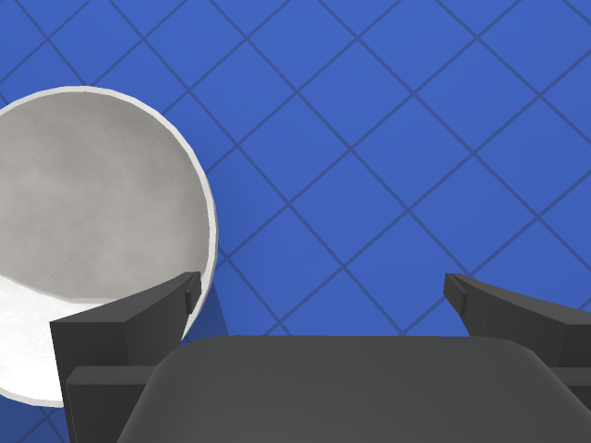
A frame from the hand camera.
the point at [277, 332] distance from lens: 24cm
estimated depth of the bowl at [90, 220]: 26cm
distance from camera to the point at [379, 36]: 25cm
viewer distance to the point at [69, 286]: 25cm
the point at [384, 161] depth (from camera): 24cm
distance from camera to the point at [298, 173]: 25cm
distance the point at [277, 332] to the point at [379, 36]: 18cm
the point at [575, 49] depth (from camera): 23cm
